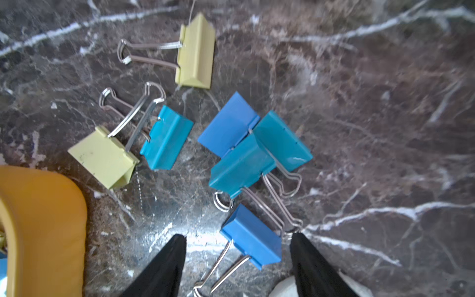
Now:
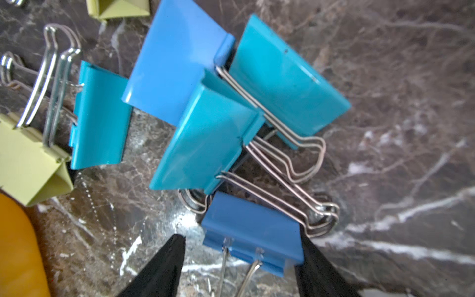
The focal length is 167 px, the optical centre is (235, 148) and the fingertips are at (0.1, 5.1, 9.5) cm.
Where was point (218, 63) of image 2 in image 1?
[250, 127]
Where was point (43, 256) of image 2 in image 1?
[87, 232]
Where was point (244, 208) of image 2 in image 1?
[252, 219]
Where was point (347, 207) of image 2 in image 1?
[308, 213]
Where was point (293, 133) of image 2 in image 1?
[283, 168]
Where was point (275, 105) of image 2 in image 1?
[277, 153]
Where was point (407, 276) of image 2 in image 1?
[339, 260]
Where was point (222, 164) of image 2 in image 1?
[245, 182]
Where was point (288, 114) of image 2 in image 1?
[282, 158]
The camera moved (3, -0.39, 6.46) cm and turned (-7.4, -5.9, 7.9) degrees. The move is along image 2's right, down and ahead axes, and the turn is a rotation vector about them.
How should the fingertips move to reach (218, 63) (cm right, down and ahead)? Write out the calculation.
In image 1: (250, 127)
Lens distortion: small
With the camera's turn undone = (250, 127) rotated by (7.4, 5.9, -7.9) degrees = (263, 101)
Parallax in x = 263 - 218 = 45 px
Pixels from centre = 263 - 235 = 28 px
Depth = (focal length * move right - pixels from centre * move ahead) / parallax = (167 * 3 - 28 * 6.46) / 45 = (501 - 180.88) / 45 = 320.12 / 45 = 7.1 cm
Right of the camera ≈ -0.7 cm
Down from the camera ≈ -3.4 cm
Offset = (right, down, depth) - fingertips = (-0.7, -3.4, 7.1) - (0.1, 5.1, 9.5) = (-0.8, -8.5, -2.4) cm
Between the fingers? no
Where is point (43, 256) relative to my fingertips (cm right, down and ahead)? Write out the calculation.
In image 1: (87, 232)
Lens distortion: small
With the camera's turn undone = (87, 232) rotated by (7.4, 5.9, -7.9) degrees = (132, 217)
Parallax in x = 132 - 43 = 89 px
Pixels from centre = 132 - 235 = -103 px
Depth = (focal length * move right - pixels from centre * move ahead) / parallax = (167 * 3 - (-103) * 6.46) / 89 = (501 - (-665.38)) / 89 = 1166.38 / 89 = 13.1 cm
Right of the camera ≈ -15.2 cm
Down from the camera ≈ 7.9 cm
Offset = (right, down, depth) - fingertips = (-15.2, 7.9, 13.1) - (0.1, 5.1, 9.5) = (-15.3, 2.8, 3.6) cm
Between the fingers? no
